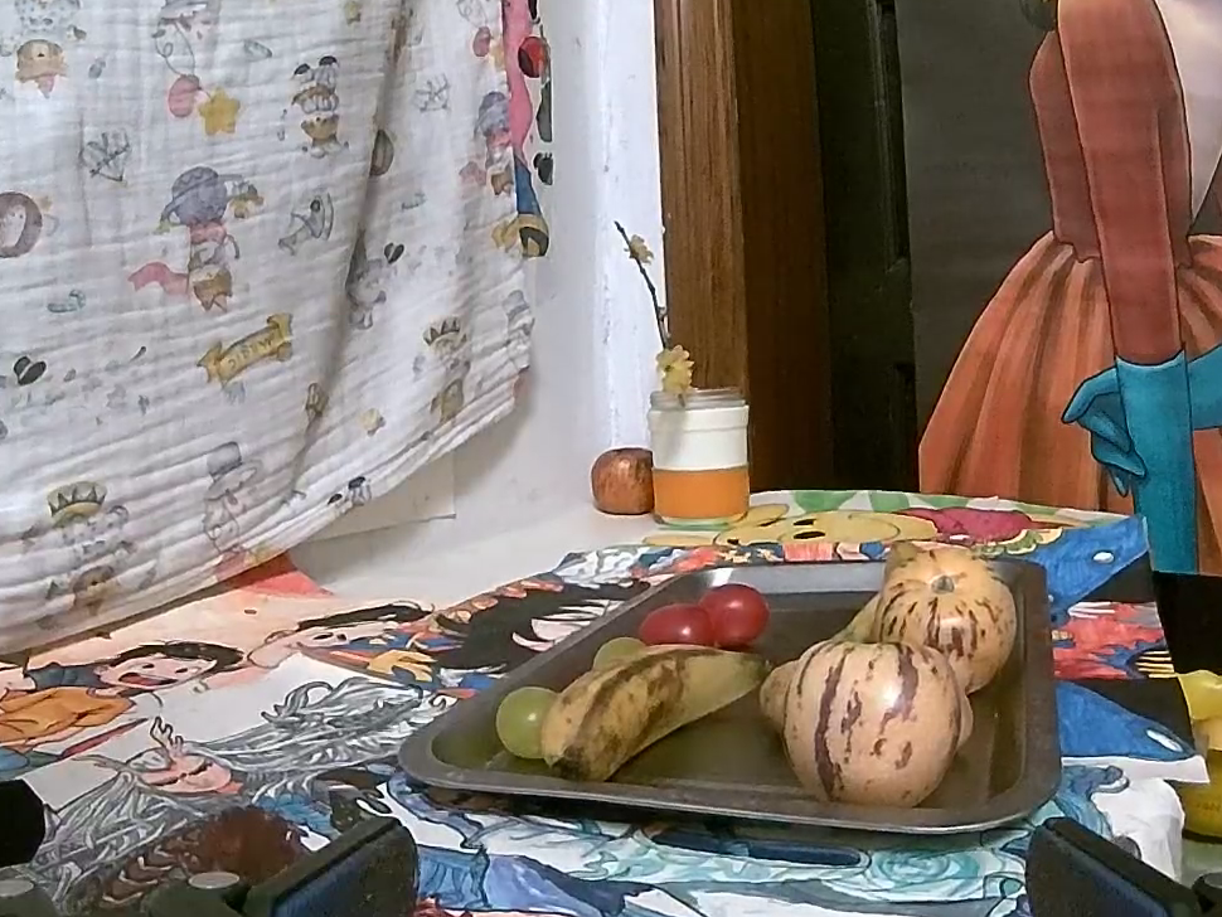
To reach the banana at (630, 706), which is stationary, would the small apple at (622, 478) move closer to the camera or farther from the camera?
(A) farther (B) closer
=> B
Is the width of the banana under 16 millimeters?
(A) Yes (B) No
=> B
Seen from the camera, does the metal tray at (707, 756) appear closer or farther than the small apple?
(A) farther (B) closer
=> B
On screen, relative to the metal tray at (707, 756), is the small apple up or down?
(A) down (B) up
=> B
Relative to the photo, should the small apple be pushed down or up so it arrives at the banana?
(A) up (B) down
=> B
